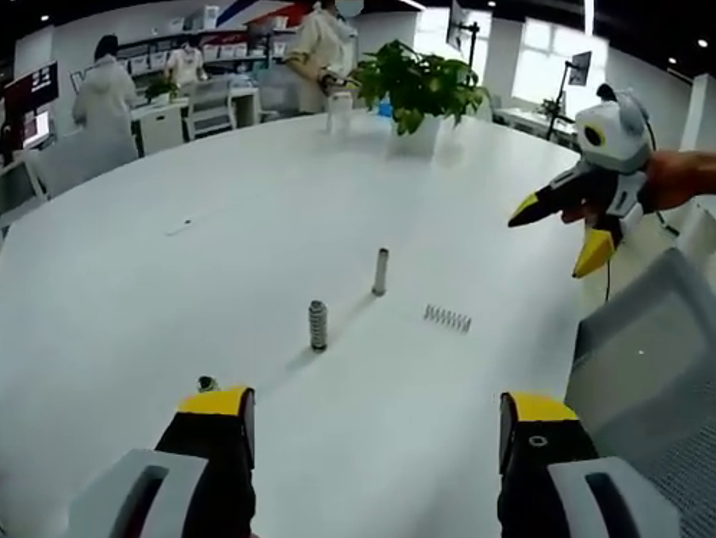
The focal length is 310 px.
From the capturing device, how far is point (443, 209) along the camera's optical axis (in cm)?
55.3

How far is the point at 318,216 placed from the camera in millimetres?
501

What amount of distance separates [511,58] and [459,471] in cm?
614.2

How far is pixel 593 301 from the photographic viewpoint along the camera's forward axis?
1564 mm

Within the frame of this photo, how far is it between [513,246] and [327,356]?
36.1cm

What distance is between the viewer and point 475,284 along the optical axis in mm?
381

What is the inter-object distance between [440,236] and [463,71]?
52.3 centimetres

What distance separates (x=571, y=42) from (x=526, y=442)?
240.96 inches

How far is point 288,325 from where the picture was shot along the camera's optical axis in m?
0.311

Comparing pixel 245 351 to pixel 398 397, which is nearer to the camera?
pixel 398 397

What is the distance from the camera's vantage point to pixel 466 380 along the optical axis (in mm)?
264

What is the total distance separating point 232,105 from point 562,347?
3.409 m

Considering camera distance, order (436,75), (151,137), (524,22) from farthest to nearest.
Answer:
(524,22), (151,137), (436,75)

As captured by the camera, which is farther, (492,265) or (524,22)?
(524,22)

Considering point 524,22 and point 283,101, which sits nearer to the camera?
point 283,101

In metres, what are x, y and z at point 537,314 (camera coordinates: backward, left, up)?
(-0.335, -0.225, -0.060)

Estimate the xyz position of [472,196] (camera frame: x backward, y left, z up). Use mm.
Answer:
(-616, -248, 158)

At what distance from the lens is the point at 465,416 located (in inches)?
9.19

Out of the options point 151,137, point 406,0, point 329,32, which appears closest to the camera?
point 329,32

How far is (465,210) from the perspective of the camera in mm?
555

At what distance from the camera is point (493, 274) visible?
1.305ft

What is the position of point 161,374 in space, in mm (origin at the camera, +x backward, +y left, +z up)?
(-243, 196, -106)

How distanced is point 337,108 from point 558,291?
2.876ft
